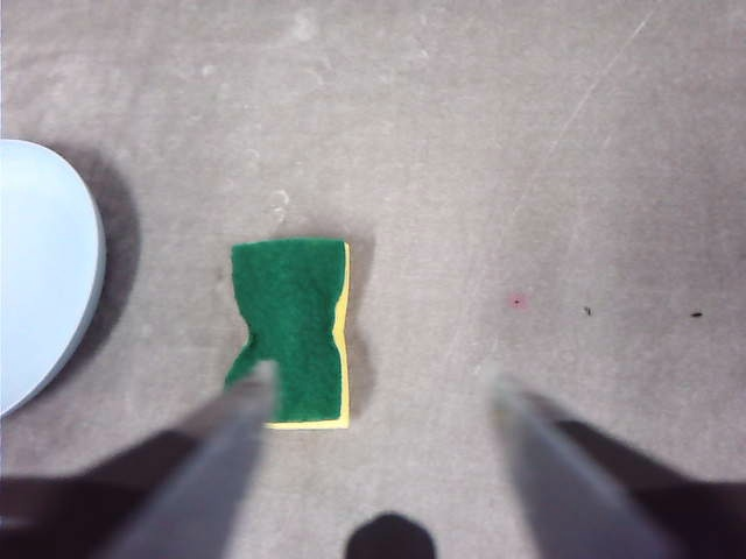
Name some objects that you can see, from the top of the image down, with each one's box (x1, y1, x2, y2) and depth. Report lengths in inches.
white plate: [0, 140, 105, 415], 13.9 in
green and yellow sponge: [226, 239, 350, 429], 11.3 in

